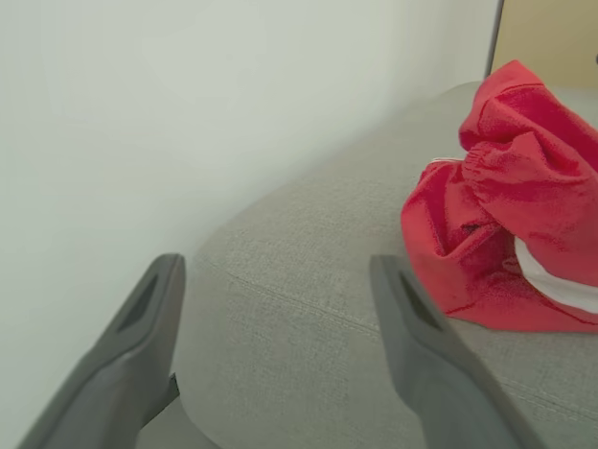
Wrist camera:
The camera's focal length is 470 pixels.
(1) Distance from the spot at (578, 403) to the clothing seen at (538, 195)? Use a full sentence.
Solution: In the real scene, the clothing seen at (538, 195) and the spot at (578, 403) are separated by 13.8 centimetres, point to point.
(2) Distance from the spot at (130, 226) to the spot at (590, 436)? Use a full sentence.
Solution: In the real scene, the spot at (590, 436) and the spot at (130, 226) are separated by 46.2 centimetres, point to point.
(3) Distance from the spot at (225, 342) to the spot at (160, 186)? Use a full sentence.
Solution: In the real scene, the spot at (160, 186) and the spot at (225, 342) are separated by 21.2 centimetres, point to point.
(4) Distance from the spot at (235, 295) to the spot at (187, 354)? Use a full sentence.
Solution: In the real scene, the spot at (187, 354) and the spot at (235, 295) are separated by 9.7 centimetres, point to point.
